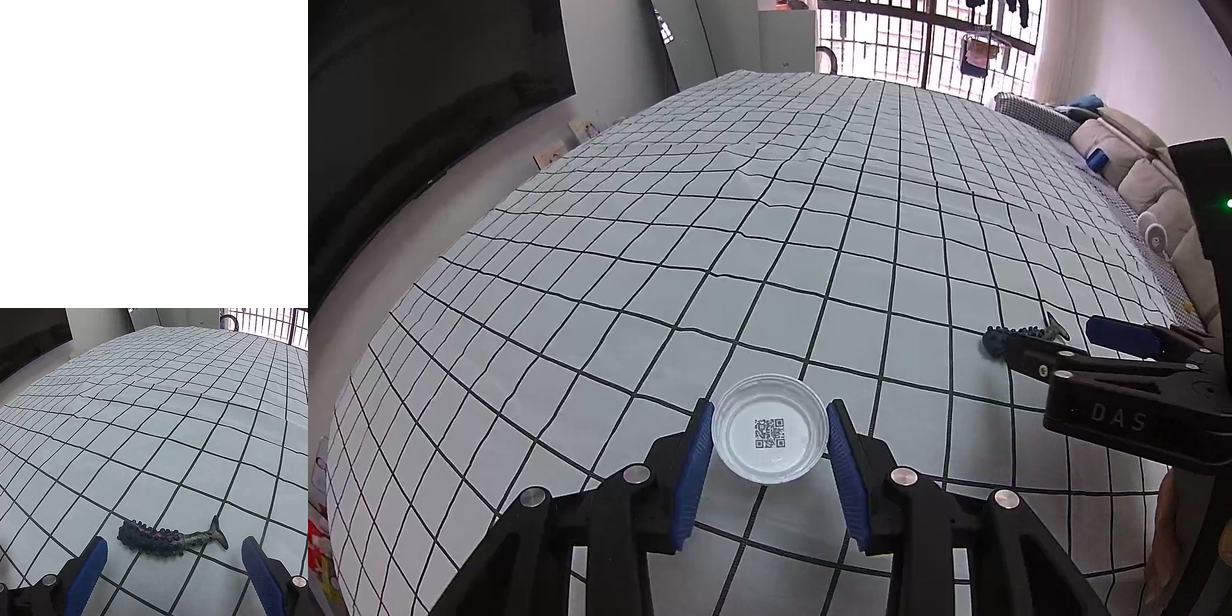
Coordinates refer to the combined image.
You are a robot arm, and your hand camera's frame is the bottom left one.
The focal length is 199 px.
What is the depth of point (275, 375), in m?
0.301
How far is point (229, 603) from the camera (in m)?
0.111
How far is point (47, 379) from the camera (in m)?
0.386
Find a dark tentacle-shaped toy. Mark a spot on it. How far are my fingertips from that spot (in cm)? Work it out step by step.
Where the fingertips would meet: at (176, 546), depth ≈ 12.9 cm
Dark tentacle-shaped toy: at (167, 538), depth ≈ 12.8 cm
Forward = object depth - fingertip depth = 12.8 - 12.9 = -0.1 cm
Right of the fingertips ≈ -0.6 cm
Down from the fingertips ≈ -0.6 cm
Straight-line distance = √(forward² + right² + down²) = √((-0.1)² + (-0.6)² + (-0.6)²) = 0.9 cm
